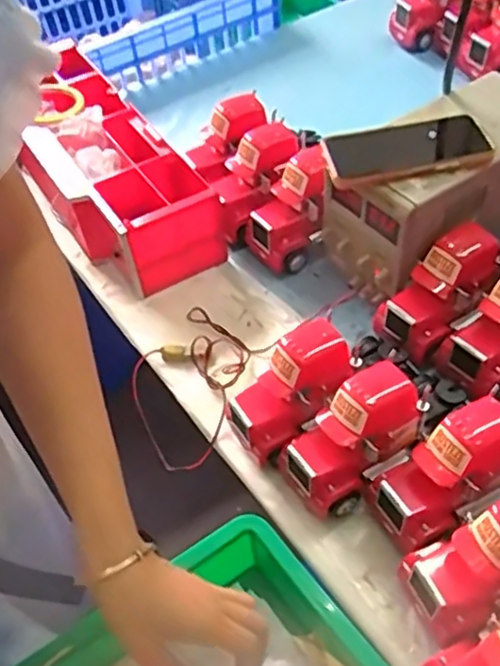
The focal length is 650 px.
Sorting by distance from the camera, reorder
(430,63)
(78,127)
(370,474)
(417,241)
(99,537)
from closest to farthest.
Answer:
(99,537)
(370,474)
(417,241)
(78,127)
(430,63)

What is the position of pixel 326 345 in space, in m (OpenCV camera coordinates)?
(0.071, 0.014, 0.600)

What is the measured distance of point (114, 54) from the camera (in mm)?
1169

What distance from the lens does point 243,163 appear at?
836 mm

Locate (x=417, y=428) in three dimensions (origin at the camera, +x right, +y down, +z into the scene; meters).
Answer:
(0.156, 0.090, 0.590)

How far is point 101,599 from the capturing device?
40.3 cm

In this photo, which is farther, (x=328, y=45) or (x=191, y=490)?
(x=328, y=45)

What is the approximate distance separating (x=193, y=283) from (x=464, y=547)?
0.464 meters

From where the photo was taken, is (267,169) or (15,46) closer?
(15,46)

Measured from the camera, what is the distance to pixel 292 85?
1245mm

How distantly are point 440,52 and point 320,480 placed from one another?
34.30 inches

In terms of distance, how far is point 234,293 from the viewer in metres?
0.812

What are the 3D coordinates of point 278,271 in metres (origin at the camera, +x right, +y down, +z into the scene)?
(0.036, -0.072, 0.814)

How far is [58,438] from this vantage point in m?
0.435

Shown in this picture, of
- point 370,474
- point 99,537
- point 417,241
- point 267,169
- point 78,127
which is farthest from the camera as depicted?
point 78,127

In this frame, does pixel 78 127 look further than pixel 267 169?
Yes

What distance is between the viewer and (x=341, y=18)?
127.5 centimetres

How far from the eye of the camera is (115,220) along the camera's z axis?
0.777 meters

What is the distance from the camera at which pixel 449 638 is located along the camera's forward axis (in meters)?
0.498

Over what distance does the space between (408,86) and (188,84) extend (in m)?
0.373

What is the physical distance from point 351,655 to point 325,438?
7.48 inches

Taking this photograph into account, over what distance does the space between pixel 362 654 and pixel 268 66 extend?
42.69 inches

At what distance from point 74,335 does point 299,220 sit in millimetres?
428
